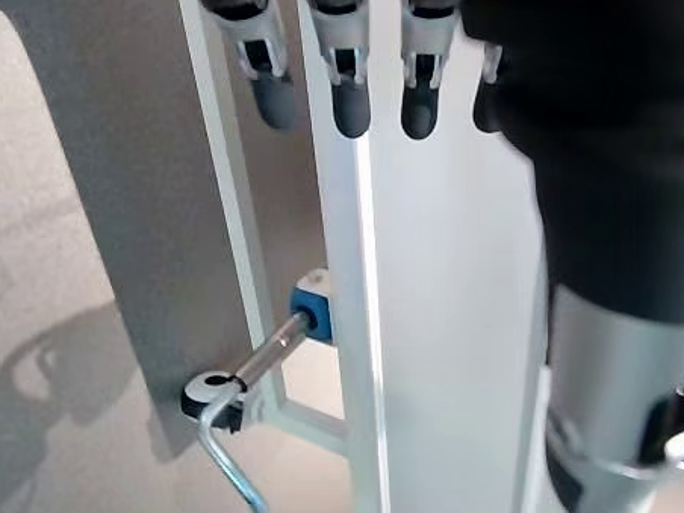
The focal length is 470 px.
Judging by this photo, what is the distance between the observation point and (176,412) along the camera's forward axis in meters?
0.789

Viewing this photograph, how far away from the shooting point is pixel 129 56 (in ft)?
2.212

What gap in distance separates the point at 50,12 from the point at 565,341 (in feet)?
2.289

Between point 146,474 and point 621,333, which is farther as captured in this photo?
point 146,474

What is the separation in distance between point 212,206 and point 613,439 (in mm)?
773

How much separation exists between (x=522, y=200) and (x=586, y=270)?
0.196 metres

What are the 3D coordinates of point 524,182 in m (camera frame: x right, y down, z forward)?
(0.097, -0.039, 0.245)

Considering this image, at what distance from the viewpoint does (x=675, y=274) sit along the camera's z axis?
5.7cm

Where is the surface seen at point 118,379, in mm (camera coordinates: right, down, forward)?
(-313, 176, 710)

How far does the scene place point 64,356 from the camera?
0.652 meters

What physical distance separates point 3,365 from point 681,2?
2.378 ft

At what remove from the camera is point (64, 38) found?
61.3 cm

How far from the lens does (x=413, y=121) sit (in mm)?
182

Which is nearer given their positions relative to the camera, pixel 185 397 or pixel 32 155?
pixel 32 155

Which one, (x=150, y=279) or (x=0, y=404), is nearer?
(x=0, y=404)

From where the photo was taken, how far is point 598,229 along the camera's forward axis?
6.0 centimetres

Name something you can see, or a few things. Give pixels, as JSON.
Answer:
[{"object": "crank", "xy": [212, 435]}]

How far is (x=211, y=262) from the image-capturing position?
0.808 metres
